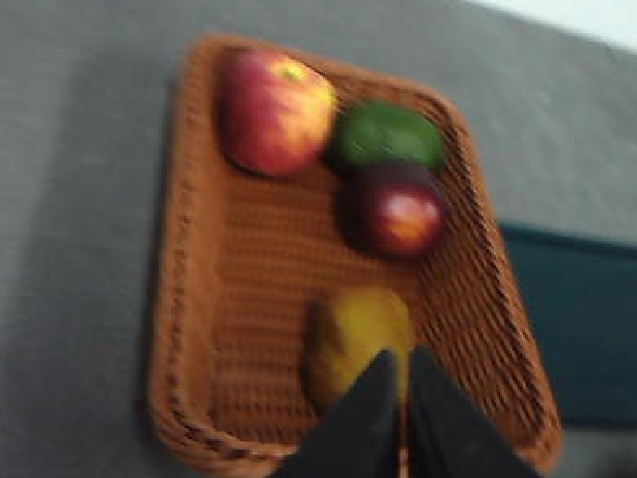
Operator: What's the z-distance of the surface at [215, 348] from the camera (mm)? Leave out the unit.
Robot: 385
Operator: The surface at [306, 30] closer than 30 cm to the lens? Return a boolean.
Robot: False
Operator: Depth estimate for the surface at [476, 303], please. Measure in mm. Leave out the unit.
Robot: 423
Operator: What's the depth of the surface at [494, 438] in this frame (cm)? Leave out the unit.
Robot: 9.1
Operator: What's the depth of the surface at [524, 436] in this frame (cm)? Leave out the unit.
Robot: 36.1
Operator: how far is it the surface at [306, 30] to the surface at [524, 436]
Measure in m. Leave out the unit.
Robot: 0.407
